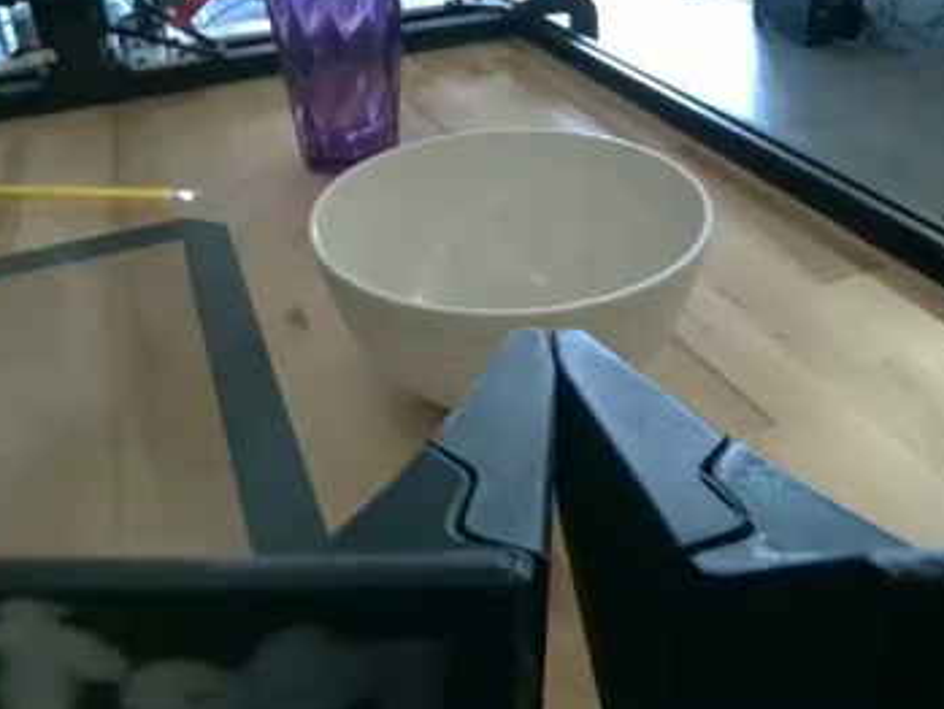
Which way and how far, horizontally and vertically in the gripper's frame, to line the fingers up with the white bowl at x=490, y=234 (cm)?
left 0.7 cm and down 8.5 cm
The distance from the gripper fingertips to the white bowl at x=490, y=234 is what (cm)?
28.3 cm
